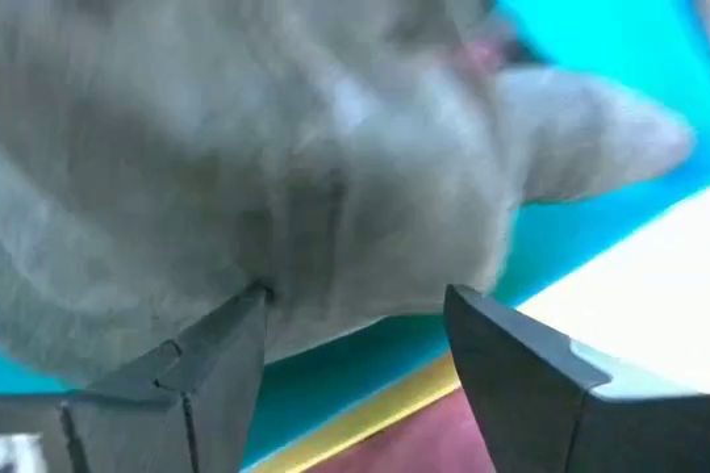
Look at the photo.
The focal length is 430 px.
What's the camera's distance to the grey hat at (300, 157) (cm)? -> 9.2 cm
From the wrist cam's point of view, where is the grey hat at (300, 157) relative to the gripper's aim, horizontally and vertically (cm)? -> left: 1.6 cm and up: 3.9 cm
